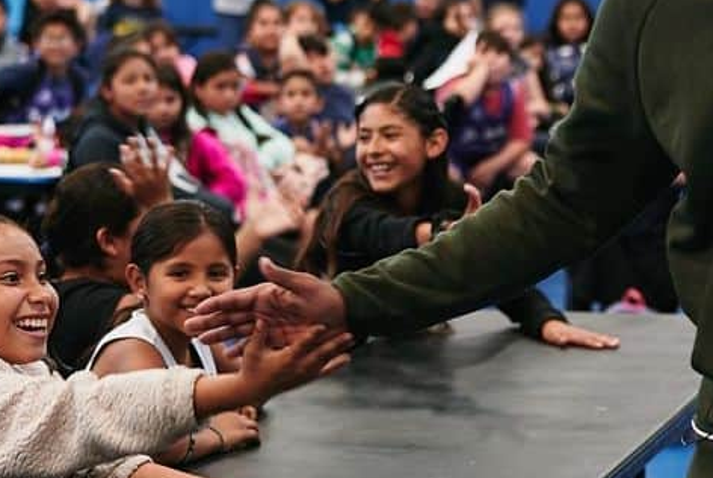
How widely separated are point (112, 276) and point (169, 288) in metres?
0.98

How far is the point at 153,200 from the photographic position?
5.04 metres

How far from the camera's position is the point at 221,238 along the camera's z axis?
377 cm

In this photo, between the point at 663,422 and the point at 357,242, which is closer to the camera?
the point at 663,422

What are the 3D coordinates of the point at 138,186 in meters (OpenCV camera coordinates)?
(-0.50, -0.12, 4.95)

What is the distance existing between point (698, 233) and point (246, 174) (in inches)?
198

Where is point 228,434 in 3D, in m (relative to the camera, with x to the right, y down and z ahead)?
(-0.21, 0.32, 3.47)

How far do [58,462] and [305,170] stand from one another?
5231mm

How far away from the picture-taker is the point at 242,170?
7.57 meters

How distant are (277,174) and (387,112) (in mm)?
2884

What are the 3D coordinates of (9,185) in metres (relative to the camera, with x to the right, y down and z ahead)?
(-1.27, -0.20, 7.90)

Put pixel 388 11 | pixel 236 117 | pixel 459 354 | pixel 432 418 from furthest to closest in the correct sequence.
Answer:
pixel 388 11
pixel 236 117
pixel 459 354
pixel 432 418

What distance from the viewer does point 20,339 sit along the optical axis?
133 inches

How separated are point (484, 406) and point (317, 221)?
4.38ft

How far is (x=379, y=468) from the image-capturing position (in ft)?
11.2

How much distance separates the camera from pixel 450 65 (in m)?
9.25

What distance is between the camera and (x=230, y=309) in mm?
2950

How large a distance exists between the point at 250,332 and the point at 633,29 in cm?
73

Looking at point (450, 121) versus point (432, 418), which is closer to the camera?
point (432, 418)

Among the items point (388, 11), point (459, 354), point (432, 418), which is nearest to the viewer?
point (432, 418)

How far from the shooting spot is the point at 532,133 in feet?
32.0

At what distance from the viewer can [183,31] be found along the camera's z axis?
16.4 meters

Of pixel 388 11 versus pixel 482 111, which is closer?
pixel 482 111
